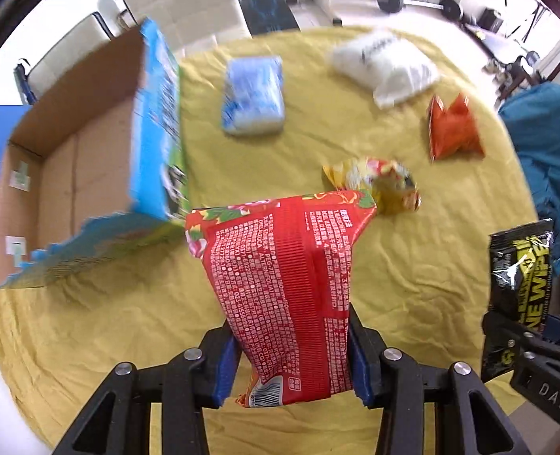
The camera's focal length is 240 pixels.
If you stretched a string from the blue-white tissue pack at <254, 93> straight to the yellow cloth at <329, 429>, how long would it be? 45.8 centimetres
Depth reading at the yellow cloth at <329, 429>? 23.9 centimetres
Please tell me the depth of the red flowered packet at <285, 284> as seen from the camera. 8.5 centimetres
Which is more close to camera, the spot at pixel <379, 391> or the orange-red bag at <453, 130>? The spot at pixel <379, 391>
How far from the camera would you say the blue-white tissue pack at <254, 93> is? 29.1 centimetres
